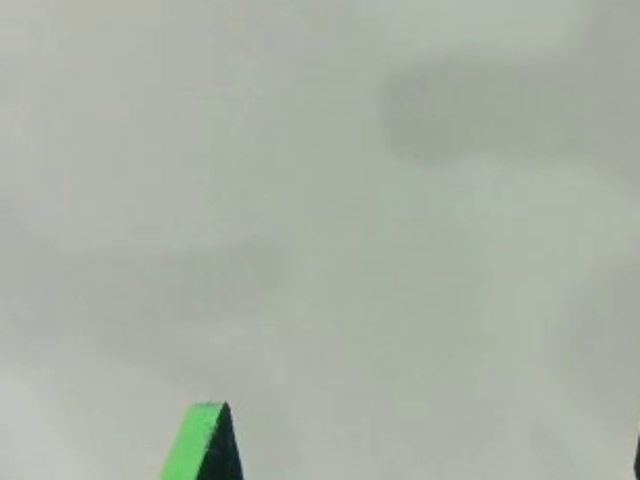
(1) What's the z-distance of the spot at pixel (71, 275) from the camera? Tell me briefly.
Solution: About 34.2 centimetres.
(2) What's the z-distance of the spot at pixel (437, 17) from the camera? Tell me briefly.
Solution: About 24.1 centimetres.
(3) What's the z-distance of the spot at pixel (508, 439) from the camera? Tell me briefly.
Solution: About 31.9 centimetres.
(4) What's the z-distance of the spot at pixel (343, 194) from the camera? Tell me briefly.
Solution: About 28.2 centimetres.
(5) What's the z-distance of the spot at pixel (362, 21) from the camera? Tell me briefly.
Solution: About 24.9 centimetres.
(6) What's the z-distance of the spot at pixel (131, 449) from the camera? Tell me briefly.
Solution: About 39.0 centimetres.
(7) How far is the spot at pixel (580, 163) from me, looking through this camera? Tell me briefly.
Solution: The depth is 25.1 centimetres.
